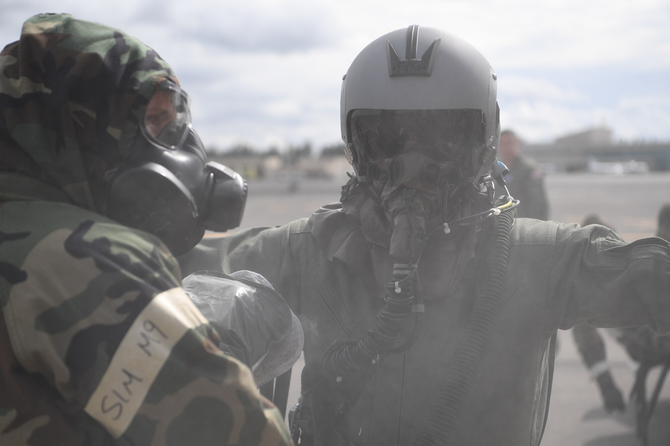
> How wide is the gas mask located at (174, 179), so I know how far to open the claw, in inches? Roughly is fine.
Close to 7 inches.
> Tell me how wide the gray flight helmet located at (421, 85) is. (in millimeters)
Maybe 260 millimeters.
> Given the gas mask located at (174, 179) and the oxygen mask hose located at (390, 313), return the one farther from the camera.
It would be the oxygen mask hose.
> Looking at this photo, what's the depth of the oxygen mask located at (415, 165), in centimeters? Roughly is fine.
147 centimeters from the camera.
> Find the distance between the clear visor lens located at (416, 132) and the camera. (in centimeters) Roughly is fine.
About 150 centimeters from the camera.
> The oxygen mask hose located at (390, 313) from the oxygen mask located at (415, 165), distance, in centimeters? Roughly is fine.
About 26 centimeters, straight-line.
